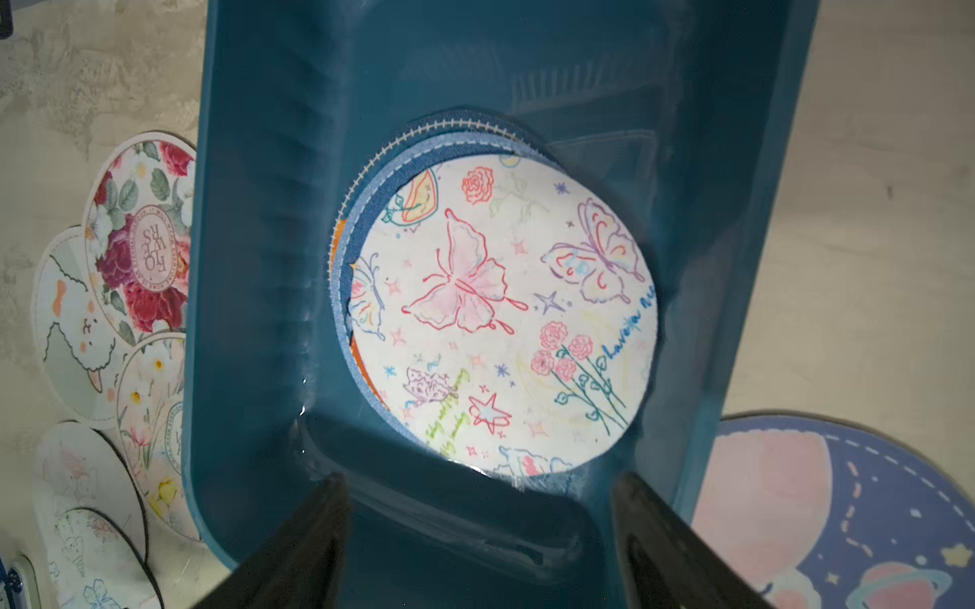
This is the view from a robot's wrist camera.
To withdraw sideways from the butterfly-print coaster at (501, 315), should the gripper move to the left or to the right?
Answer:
left
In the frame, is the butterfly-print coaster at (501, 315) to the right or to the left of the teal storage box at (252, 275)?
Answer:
right
